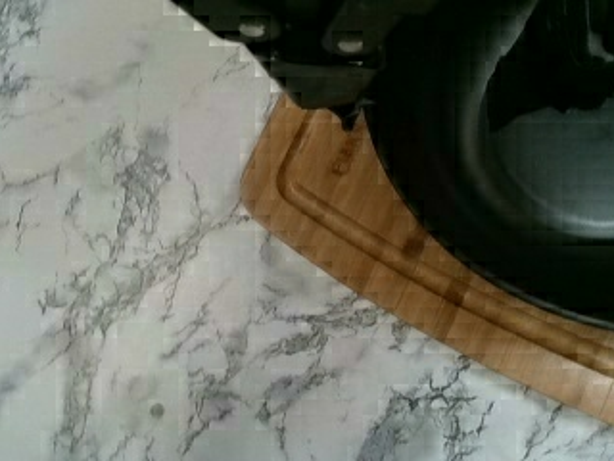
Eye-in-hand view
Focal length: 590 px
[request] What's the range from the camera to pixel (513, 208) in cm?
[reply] around 22.6 cm
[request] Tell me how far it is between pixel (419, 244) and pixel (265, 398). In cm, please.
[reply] around 9.4 cm
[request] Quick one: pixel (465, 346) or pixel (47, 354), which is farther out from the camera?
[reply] pixel (47, 354)
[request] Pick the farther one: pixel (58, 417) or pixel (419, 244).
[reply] pixel (58, 417)
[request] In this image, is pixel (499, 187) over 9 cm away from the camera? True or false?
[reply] true
